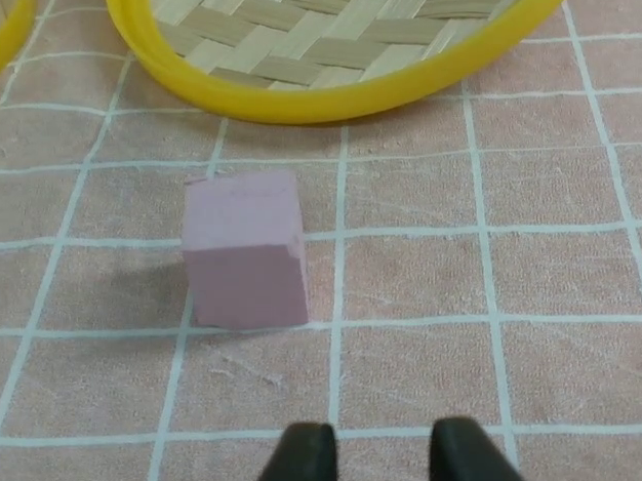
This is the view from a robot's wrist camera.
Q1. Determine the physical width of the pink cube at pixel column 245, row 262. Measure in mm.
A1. 35 mm

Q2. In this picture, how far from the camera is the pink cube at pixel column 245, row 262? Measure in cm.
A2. 27.1 cm

